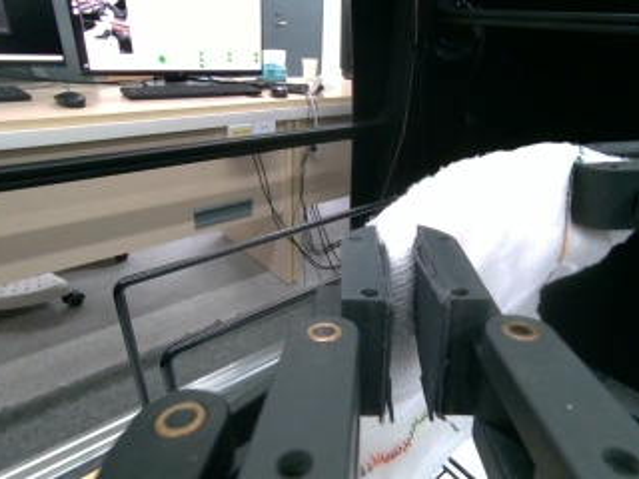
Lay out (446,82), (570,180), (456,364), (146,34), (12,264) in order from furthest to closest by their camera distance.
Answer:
(146,34) > (446,82) > (12,264) > (570,180) > (456,364)

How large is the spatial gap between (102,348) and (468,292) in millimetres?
1576

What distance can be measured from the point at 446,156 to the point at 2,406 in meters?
1.483

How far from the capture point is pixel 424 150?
1410 millimetres

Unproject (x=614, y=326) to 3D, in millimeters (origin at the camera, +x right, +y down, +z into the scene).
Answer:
(769, 227, 1072)

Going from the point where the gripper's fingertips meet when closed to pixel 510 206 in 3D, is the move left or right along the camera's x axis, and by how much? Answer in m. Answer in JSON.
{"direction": "right", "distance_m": 0.041}

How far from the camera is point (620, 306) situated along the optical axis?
41.23 inches

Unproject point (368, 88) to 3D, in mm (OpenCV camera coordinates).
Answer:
(150, -455, 1302)

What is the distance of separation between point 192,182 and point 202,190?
0.138 ft

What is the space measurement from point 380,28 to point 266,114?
1.418ft

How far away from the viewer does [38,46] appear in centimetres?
133.8

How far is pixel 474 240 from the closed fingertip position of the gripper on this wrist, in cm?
2.8

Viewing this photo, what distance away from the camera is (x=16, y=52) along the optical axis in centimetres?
131.5

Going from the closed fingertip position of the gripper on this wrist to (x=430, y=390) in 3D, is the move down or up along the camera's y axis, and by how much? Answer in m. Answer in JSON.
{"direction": "down", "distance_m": 0.022}

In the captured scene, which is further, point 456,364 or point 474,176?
point 474,176

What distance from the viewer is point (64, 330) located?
1503mm

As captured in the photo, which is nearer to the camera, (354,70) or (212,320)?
(354,70)

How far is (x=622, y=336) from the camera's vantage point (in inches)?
41.66

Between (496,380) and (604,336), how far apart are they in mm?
1293

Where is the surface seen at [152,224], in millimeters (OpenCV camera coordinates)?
(-505, -45, 1357)

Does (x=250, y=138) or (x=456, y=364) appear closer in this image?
(x=456, y=364)

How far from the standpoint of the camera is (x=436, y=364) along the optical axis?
0.080m

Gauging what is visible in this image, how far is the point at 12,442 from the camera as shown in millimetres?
1133

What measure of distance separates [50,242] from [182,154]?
520mm

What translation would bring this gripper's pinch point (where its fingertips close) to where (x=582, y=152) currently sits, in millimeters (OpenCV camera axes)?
(80, -40, 41)

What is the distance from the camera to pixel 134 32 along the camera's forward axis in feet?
4.659

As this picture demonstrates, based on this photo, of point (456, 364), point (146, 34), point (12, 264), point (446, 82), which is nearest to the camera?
point (456, 364)
